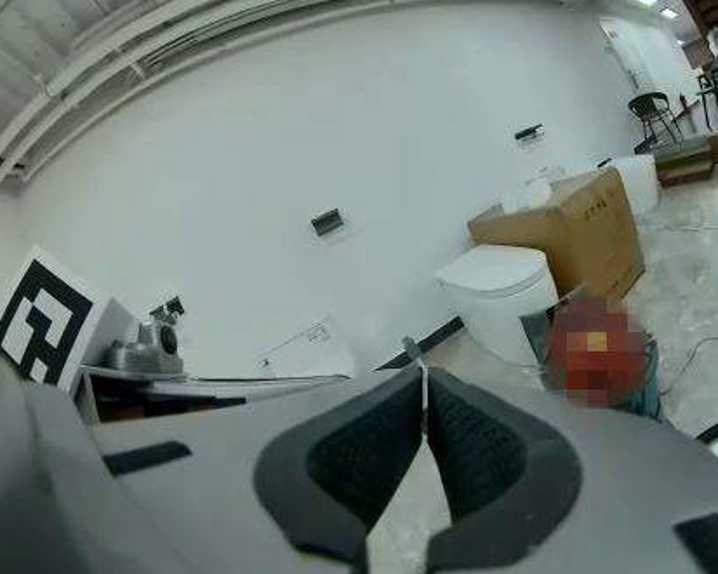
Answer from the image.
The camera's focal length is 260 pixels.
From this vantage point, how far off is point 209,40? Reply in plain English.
Point 209,40 sits 128 cm from the camera.

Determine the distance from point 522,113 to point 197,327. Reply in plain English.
The vector from point 522,113 to point 197,327 has a length of 288 cm.

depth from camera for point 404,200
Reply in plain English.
The camera sees point 404,200 at a depth of 161 cm.

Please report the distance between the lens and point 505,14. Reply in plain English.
The estimated depth of point 505,14 from the camera is 143 cm.

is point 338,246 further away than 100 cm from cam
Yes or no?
yes

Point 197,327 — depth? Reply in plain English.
Measured from the camera, point 197,327 is 160 cm away.

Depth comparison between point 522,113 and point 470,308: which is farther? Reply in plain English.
Looking at point 522,113 and point 470,308, the one further back is point 522,113.

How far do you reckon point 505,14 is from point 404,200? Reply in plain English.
As the crow flies, point 505,14 to point 404,200 is 231 cm.

